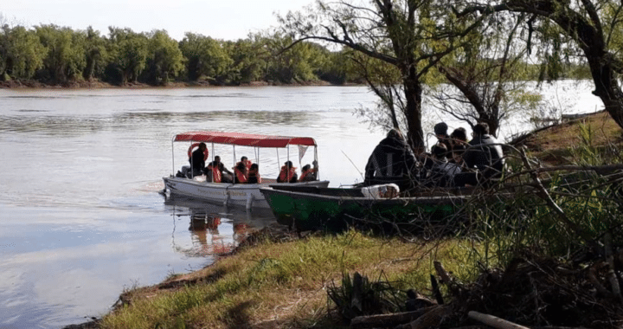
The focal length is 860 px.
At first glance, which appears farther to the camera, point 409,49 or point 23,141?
point 23,141

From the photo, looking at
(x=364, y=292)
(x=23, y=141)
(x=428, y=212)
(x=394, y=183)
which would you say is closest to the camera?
(x=364, y=292)

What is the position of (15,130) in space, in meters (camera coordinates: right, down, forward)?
(-15.77, -1.82, 45.84)

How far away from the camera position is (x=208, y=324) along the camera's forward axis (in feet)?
25.7

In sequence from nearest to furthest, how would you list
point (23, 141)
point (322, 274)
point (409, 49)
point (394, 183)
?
point (322, 274) < point (394, 183) < point (409, 49) < point (23, 141)

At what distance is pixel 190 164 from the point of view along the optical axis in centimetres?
2495

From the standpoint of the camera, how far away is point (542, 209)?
6320 millimetres

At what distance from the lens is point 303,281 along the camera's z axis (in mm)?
8766

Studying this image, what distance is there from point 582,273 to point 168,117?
5210cm

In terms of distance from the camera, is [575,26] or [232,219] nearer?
[575,26]

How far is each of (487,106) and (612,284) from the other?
18.0 meters

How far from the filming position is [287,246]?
11547 mm

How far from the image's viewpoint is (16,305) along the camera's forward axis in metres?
12.1

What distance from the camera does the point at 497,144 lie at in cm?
569

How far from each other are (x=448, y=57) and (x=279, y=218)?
8.30 m

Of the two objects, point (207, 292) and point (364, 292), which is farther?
point (207, 292)

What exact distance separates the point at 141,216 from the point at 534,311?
17.2m

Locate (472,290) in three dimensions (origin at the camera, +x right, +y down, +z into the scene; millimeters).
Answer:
(1081, 848, 5805)

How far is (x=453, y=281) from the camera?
6129 mm

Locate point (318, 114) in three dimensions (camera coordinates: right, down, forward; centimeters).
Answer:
(50, -340, 5888)

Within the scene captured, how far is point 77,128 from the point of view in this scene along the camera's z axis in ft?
158

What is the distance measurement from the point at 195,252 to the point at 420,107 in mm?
8703

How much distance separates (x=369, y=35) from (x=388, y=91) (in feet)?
13.8
